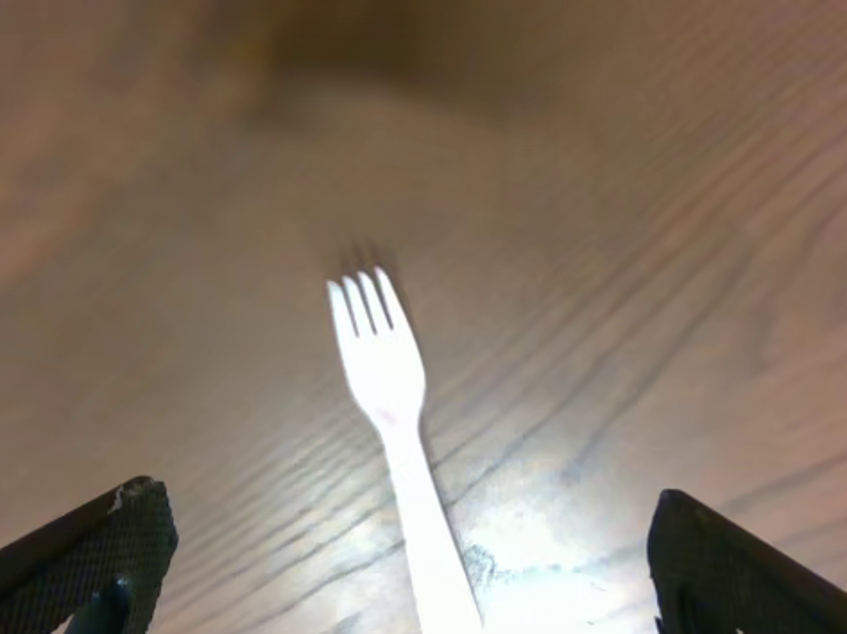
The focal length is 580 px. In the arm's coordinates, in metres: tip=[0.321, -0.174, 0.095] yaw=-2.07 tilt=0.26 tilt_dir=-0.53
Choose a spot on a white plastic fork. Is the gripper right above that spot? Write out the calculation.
White plastic fork: at (382, 360)
Where the gripper would land: (401, 369)
Offset right in the image ≈ -0.006 m
Offset up in the image ≈ 0.002 m
Image right, in the arm's axes = (cos(yaw), sin(yaw)) = (cos(-2.07), sin(-2.07)) = (-0.479, -0.878)
Image up, in the arm's axes = (-sin(yaw), cos(yaw)) = (0.878, -0.479)
Move = offset right × image right + offset up × image up = -0.006 × (-0.479, -0.878) + 0.002 × (0.878, -0.479) = (0.005, 0.004) m
New position = tip + move = (0.321, -0.174) + (0.005, 0.004) = (0.326, -0.170) m
Length of the move = √(0.005² + 0.004²) = 0.006 m
Lined up (within 0.02 m)? 0.006 < 0.02, so yes
